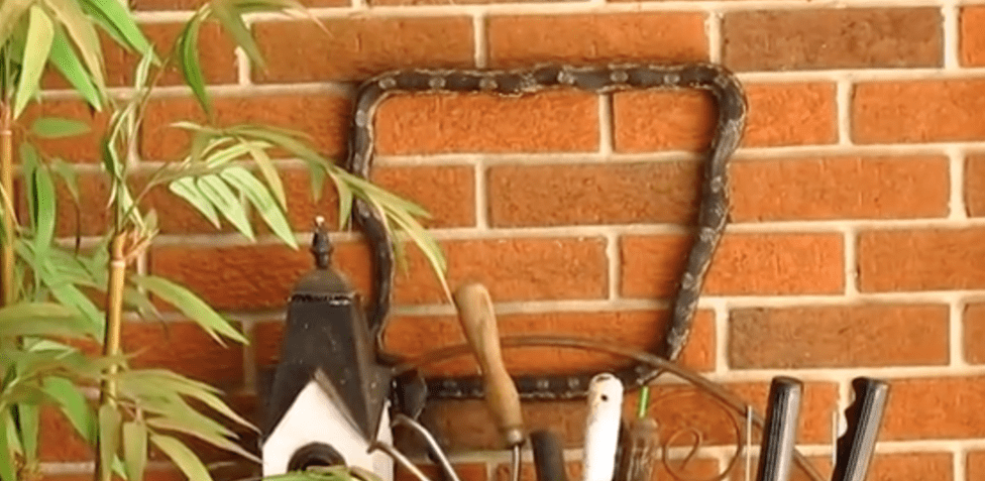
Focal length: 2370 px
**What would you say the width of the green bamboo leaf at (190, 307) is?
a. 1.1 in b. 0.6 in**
b. 0.6 in

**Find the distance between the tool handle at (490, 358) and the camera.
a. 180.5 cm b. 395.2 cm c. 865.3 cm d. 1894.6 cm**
a. 180.5 cm

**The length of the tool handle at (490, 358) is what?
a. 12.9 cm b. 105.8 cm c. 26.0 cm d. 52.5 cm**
a. 12.9 cm

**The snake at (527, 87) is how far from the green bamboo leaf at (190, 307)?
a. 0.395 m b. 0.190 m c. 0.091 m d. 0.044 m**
a. 0.395 m

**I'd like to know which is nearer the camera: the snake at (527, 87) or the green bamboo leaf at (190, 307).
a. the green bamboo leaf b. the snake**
a. the green bamboo leaf

